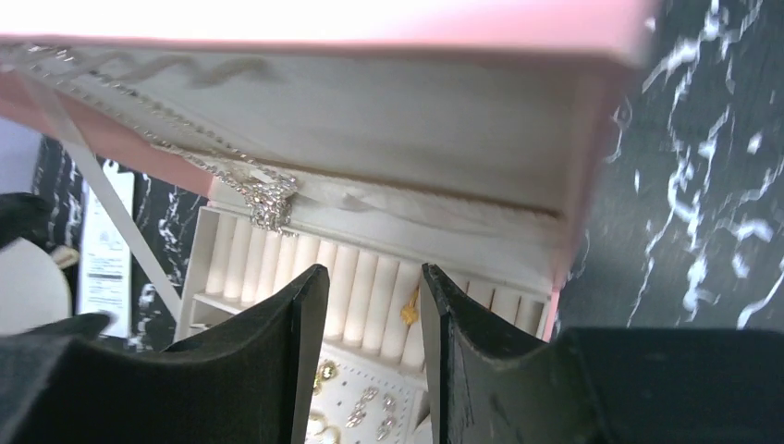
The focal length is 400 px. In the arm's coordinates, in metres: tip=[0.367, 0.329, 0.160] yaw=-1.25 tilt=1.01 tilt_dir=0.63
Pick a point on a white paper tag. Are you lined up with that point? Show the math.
White paper tag: at (104, 270)
Spot straight below the gripper: (470, 263)
Offset right in the picture ~ -0.387 m
Offset up in the picture ~ -0.008 m
Picture right, in the arm's axes = (cos(yaw), sin(yaw)) = (cos(-1.25), sin(-1.25)) = (0.315, -0.949)
Picture up, in the arm's axes = (-sin(yaw), cos(yaw)) = (0.949, 0.315)
Move = offset right * picture right + offset up * picture up = -0.387 * (0.315, -0.949) + (-0.008) * (0.949, 0.315) = (-0.129, 0.365) m
Target = tip + move = (0.367, 0.329) + (-0.129, 0.365) = (0.238, 0.694) m
Distance to move = sqrt((-0.129)**2 + 0.365**2) = 0.387 m
Lined up (within 0.02 m)? 0.387 >= 0.02, so no
